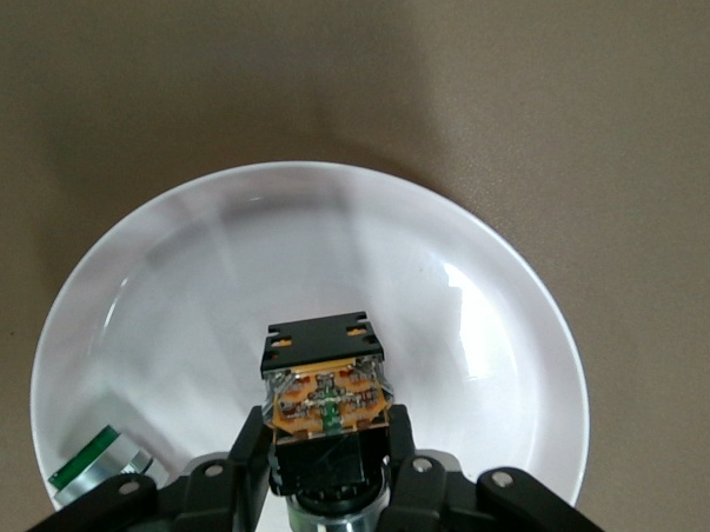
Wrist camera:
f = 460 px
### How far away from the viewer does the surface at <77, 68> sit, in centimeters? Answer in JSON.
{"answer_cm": 14.5}

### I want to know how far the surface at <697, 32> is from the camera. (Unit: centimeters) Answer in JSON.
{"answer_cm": 13.9}

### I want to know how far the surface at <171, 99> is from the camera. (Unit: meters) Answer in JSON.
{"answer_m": 0.147}

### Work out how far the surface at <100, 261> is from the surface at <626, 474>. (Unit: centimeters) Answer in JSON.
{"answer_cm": 20.4}

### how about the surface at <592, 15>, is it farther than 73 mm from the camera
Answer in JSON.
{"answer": true}

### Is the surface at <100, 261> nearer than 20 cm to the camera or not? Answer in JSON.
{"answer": true}

